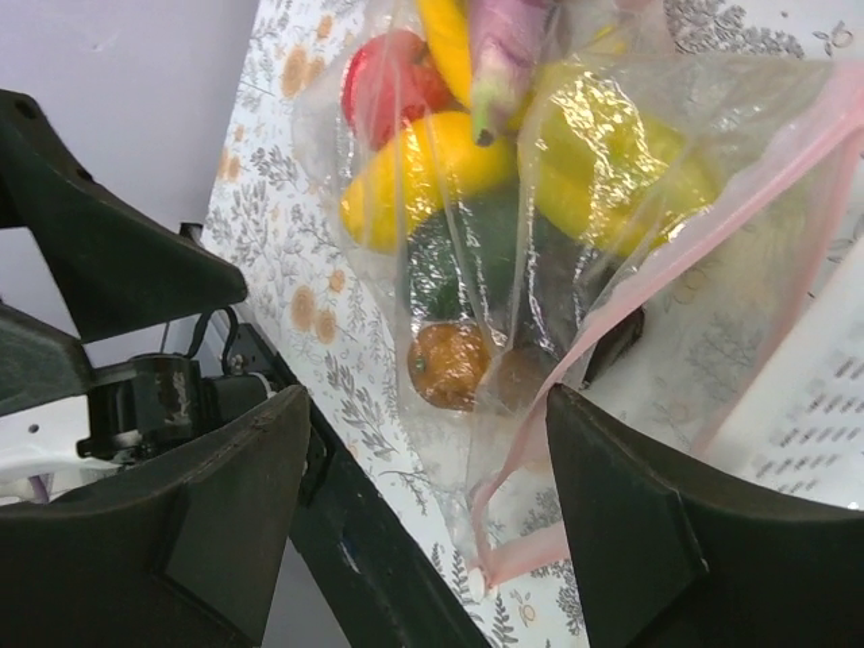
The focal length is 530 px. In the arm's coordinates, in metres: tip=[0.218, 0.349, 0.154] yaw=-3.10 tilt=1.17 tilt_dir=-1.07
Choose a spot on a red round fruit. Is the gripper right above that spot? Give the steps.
Red round fruit: at (394, 84)
Where the gripper would land: (647, 391)
Offset right in the image ≈ -0.101 m
Offset up in the image ≈ 0.165 m
Image right, in the arm's axes = (cos(yaw), sin(yaw)) = (cos(-3.10), sin(-3.10)) = (-0.999, -0.042)
Image up, in the arm's axes = (-sin(yaw), cos(yaw)) = (0.042, -0.999)
Move = offset right × image right + offset up × image up = -0.101 × (-0.999, -0.042) + 0.165 × (0.042, -0.999) = (0.108, -0.161) m
New position = tip + move = (0.218, 0.349) + (0.108, -0.161) = (0.326, 0.188) m
Length of the move = √(0.108² + (-0.161)²) = 0.194 m
Lined up (within 0.02 m)? 0.194 ≥ 0.02, so no
